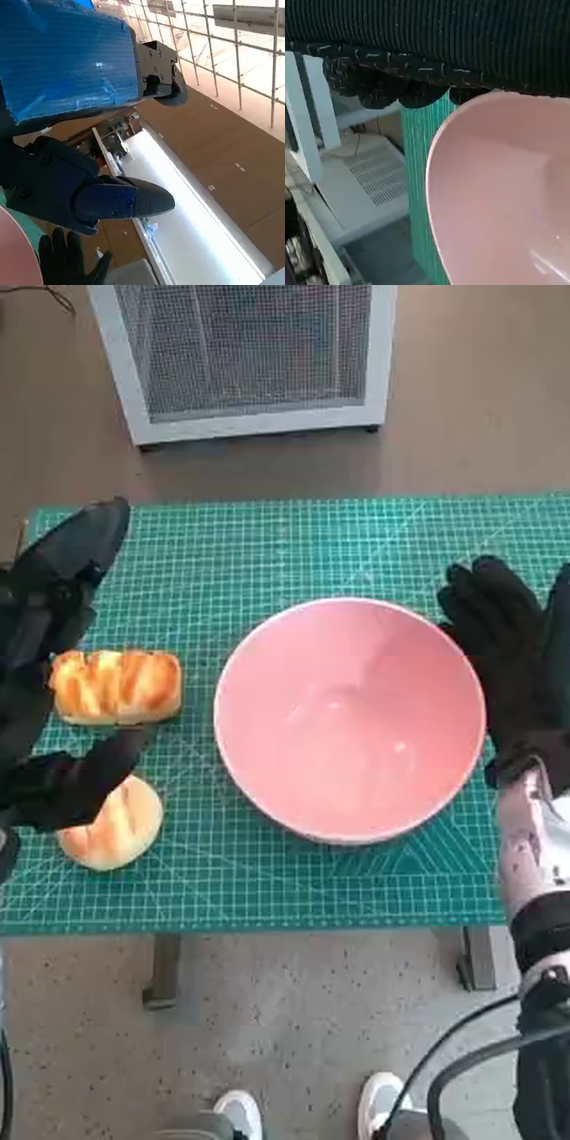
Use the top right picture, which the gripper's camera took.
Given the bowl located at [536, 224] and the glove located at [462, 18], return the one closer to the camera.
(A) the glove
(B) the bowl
(A)

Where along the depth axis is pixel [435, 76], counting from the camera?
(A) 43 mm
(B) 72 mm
(B)

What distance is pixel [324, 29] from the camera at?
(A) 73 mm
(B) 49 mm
(A)

